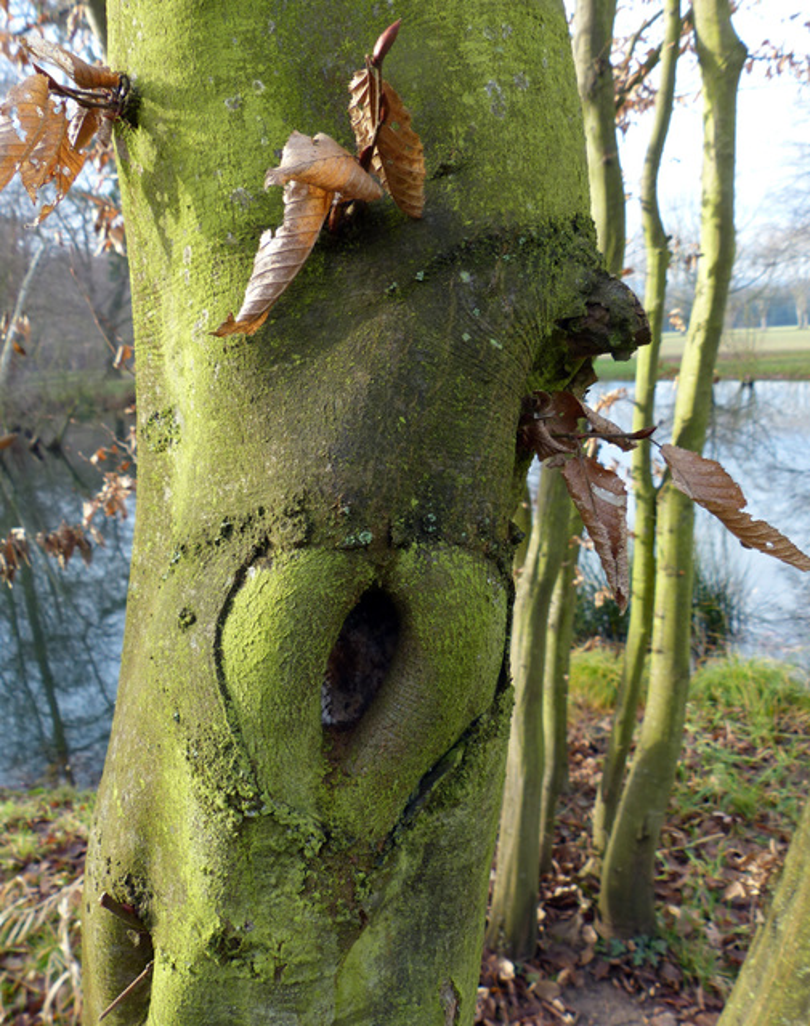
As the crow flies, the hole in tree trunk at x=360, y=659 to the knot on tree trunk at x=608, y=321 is 203 mm.
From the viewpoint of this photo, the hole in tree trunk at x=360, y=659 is 434 mm away.
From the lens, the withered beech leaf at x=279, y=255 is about 343 mm away.
